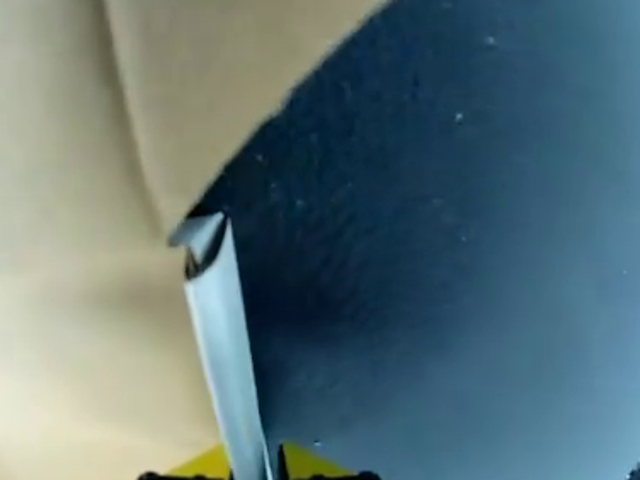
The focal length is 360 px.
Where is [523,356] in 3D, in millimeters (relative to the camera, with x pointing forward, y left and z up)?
(112, -77, -38)

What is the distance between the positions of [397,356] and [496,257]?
0.042 m

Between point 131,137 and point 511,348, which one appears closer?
point 131,137

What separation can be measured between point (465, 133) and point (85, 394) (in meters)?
0.135

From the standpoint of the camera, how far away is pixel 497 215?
92mm

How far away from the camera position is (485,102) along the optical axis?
82mm

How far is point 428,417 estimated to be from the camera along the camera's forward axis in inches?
4.43

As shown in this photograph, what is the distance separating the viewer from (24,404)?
0.085 meters

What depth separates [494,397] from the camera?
0.381ft

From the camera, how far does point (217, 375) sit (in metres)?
0.061

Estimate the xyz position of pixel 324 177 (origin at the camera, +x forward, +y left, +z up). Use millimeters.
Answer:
(82, -1, 14)

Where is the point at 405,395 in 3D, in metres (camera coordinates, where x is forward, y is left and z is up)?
(0.107, -0.030, -0.049)

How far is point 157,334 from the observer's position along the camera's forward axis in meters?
0.087

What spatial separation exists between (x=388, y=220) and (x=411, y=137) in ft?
0.070

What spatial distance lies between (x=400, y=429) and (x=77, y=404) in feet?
0.373

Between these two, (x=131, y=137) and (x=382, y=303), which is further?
(x=382, y=303)

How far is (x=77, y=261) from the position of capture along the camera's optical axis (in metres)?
0.077

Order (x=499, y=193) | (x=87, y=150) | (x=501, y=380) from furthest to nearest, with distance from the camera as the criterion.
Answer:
1. (x=501, y=380)
2. (x=499, y=193)
3. (x=87, y=150)

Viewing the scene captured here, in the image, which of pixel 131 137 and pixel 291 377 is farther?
pixel 291 377

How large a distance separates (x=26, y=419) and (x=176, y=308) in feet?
0.276

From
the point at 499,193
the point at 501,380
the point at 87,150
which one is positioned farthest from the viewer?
the point at 501,380

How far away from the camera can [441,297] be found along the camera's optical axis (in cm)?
9.7

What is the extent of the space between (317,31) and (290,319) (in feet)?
0.239
